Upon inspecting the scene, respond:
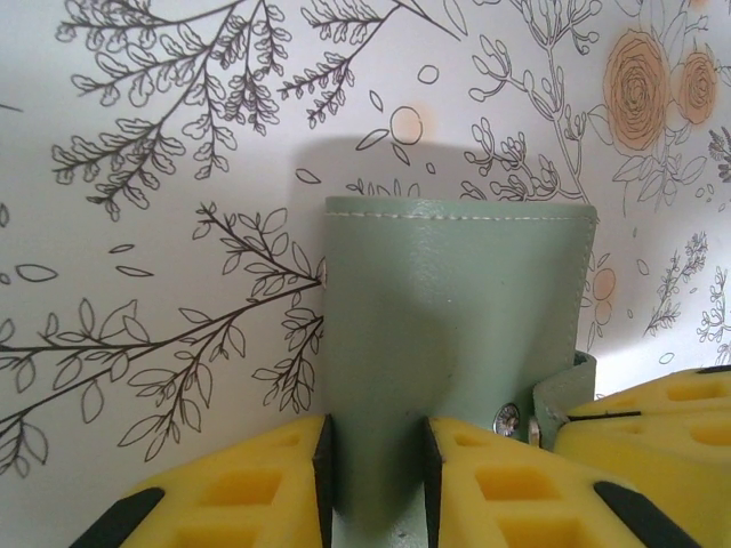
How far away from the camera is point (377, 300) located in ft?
0.27

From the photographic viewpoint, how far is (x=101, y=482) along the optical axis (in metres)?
0.08

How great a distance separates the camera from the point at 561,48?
12.7 cm

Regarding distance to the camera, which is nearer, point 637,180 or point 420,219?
point 420,219

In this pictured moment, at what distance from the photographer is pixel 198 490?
6.4 cm

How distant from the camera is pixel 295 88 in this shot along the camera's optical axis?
89 millimetres

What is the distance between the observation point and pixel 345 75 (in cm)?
9.4

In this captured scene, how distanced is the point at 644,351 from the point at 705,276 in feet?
0.17

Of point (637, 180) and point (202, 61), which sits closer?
point (202, 61)

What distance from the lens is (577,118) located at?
13.4 centimetres

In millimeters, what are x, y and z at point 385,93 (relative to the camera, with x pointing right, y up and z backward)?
(4, 41, -100)

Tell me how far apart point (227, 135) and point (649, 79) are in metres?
0.15

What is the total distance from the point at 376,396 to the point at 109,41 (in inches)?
3.03

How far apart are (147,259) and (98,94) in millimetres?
28

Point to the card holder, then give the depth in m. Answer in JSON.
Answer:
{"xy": [457, 308], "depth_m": 0.088}

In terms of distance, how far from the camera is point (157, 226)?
0.259ft

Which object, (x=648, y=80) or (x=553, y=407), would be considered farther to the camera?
(x=648, y=80)

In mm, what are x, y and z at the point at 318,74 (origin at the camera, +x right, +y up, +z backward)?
(-11, 41, -91)
